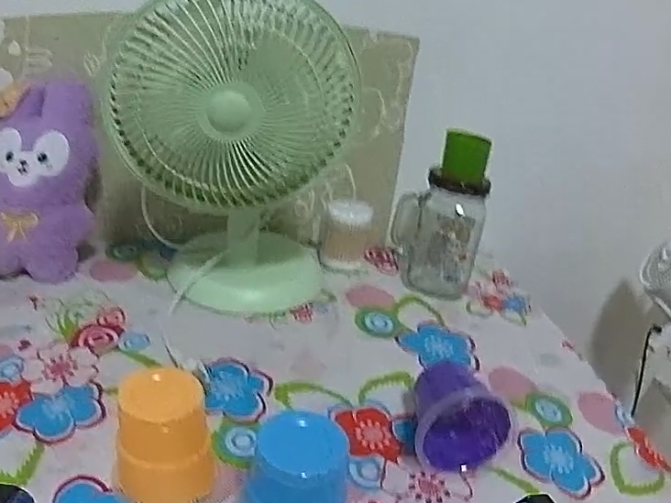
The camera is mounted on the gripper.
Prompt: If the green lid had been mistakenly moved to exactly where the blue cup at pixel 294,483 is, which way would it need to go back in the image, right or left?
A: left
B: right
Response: B

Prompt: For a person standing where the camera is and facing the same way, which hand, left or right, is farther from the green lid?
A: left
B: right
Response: A

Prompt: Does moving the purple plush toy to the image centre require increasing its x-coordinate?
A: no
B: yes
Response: B

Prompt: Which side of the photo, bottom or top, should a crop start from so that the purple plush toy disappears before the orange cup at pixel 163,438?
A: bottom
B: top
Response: B

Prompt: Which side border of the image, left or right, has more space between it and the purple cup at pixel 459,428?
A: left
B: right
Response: A

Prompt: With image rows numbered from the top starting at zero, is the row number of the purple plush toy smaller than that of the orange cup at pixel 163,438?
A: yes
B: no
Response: A

